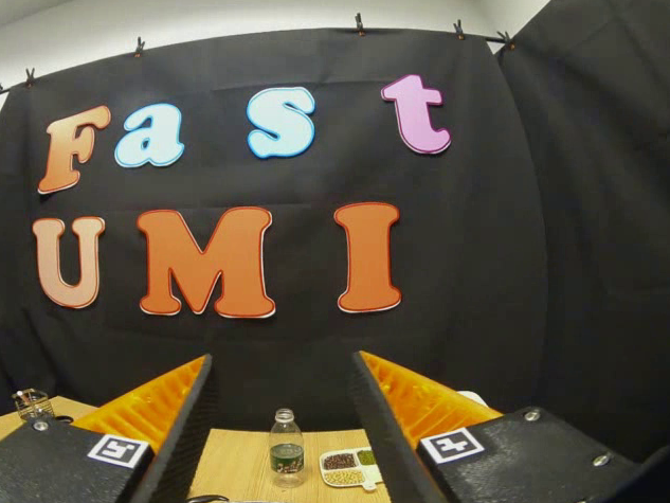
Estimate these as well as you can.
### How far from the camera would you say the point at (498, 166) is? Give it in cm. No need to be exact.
Depth: 85 centimetres.

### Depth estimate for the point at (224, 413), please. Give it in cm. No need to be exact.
Around 72 centimetres.

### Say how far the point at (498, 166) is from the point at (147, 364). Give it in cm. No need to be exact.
Around 110 centimetres, point to point.

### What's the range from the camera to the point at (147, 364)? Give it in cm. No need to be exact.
I'd say 72 centimetres.

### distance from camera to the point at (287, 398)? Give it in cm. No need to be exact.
About 75 centimetres.

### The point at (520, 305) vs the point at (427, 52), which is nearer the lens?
That would be the point at (520, 305).

